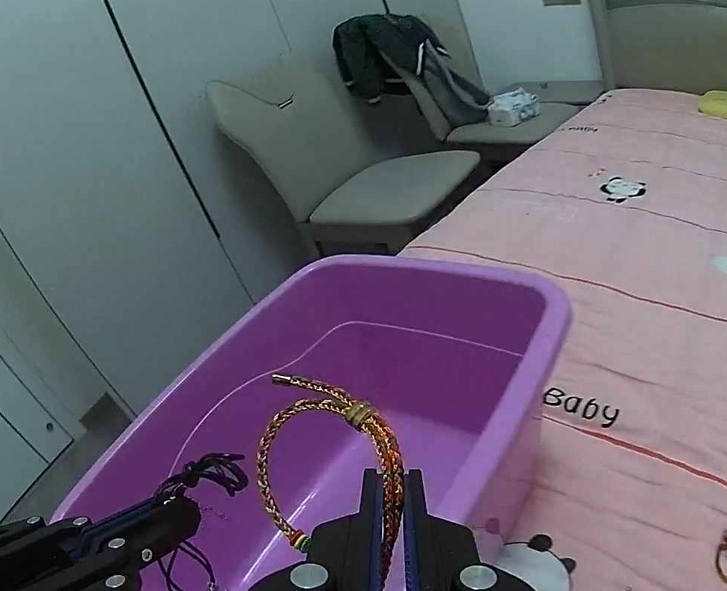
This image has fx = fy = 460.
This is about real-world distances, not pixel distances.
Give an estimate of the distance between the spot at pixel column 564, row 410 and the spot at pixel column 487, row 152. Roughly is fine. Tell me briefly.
My estimate is 1.1 m.

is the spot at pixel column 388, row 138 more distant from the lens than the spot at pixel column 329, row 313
Yep.

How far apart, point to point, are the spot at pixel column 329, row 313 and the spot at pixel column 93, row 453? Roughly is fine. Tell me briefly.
Best guess: 1.5 m.

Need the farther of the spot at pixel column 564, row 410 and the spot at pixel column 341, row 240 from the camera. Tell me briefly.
The spot at pixel column 341, row 240 sits farther back.

